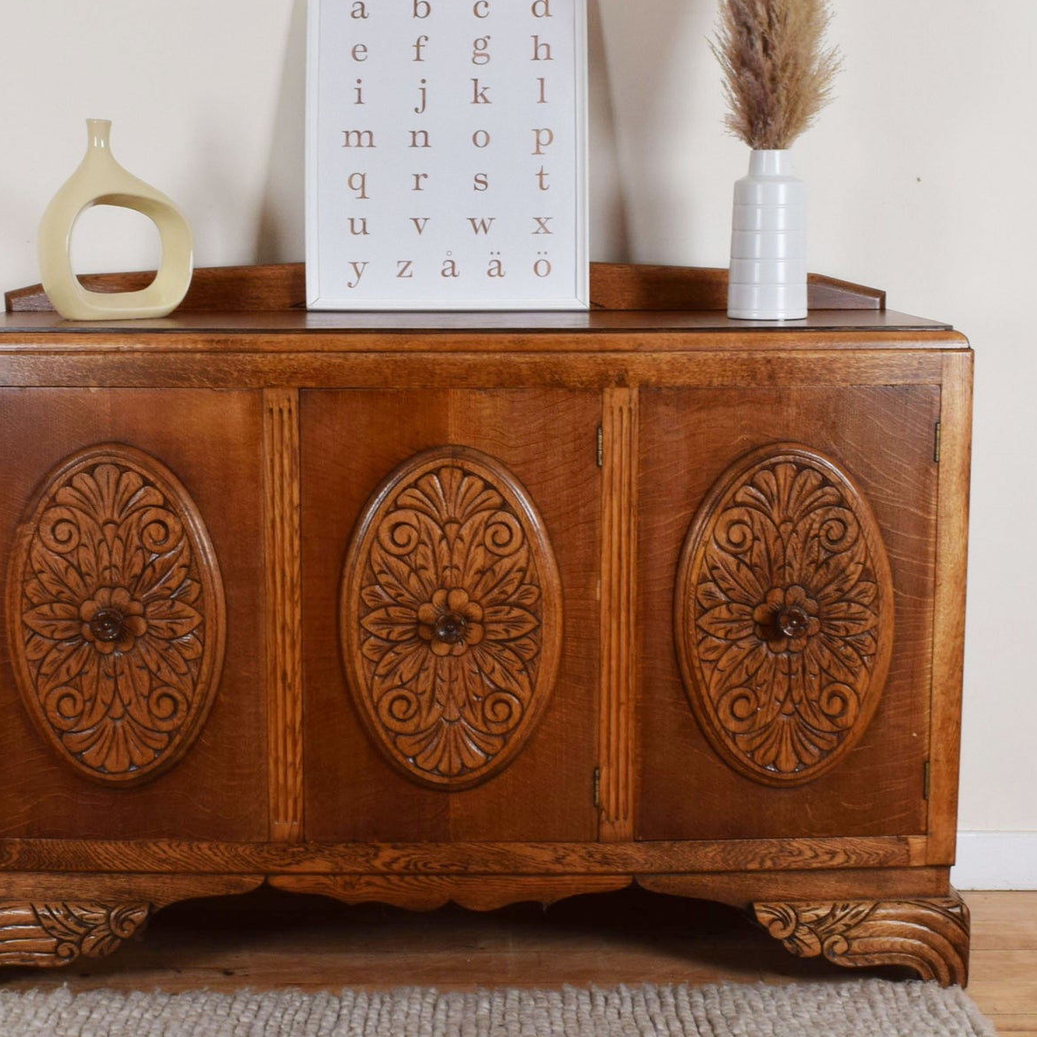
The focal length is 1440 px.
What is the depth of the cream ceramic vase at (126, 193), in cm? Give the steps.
Endpoints: (101, 119), (101, 321)
Physical span ~ 25.6 cm
Span in pixels = 321 - 119 = 202 px
Depth = focal length * physical span / span in pixels = 1440 * 25.6 / 202 = 182.5 cm
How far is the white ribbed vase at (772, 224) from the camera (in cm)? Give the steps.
Endpoints: (768, 149), (767, 320)
Physical span ~ 21.5 cm
Span in pixels = sqrt((768 - 767)**2 + (320 - 149)**2) = 171 px
Depth = focal length * physical span / span in pixels = 1440 * 21.5 / 171 = 181.1 cm
